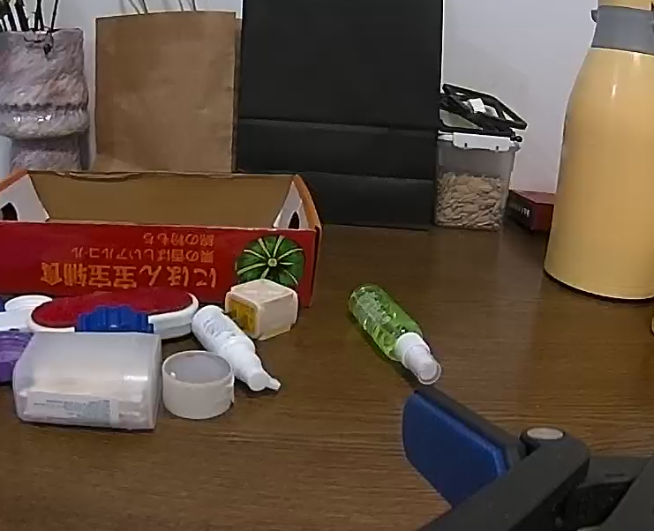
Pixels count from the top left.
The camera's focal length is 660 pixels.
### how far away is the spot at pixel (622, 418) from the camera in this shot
17 in

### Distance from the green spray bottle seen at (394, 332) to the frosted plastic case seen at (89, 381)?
9 in

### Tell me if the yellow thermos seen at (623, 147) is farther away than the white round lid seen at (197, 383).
Yep

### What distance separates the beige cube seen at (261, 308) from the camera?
20 in

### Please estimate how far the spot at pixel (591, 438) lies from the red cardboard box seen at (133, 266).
15 in

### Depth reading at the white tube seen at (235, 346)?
17 in

